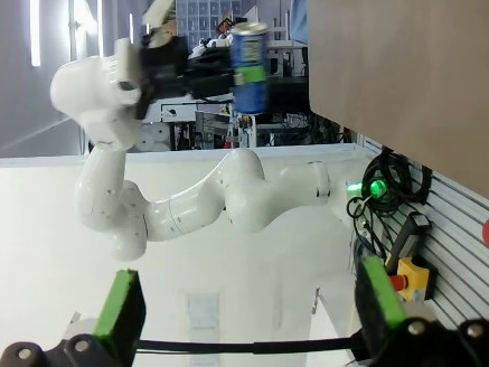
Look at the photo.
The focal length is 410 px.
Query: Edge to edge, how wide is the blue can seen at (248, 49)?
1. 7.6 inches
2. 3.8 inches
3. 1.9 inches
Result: 3
